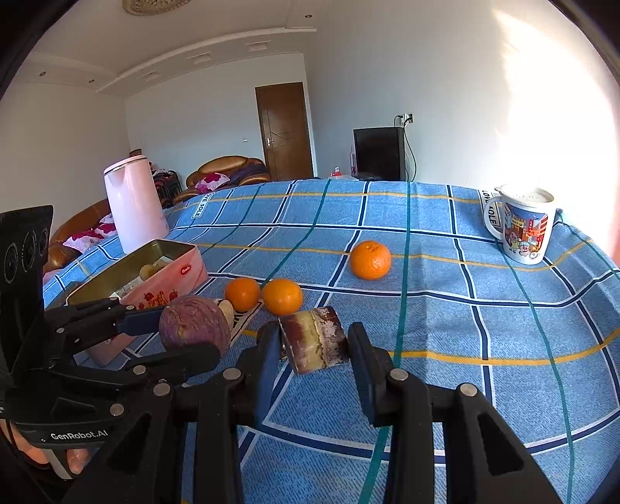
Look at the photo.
In real life, the one that is shorter in length out of the whole orange mandarin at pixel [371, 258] and the cut fruit at pixel [313, 335] is the cut fruit.
the whole orange mandarin is the destination; in depth from the camera, the cut fruit at pixel [313, 335] goes farther
Sliding the cut fruit at pixel [313, 335] over to the whole orange mandarin would move it in the image in this vertical direction: up.
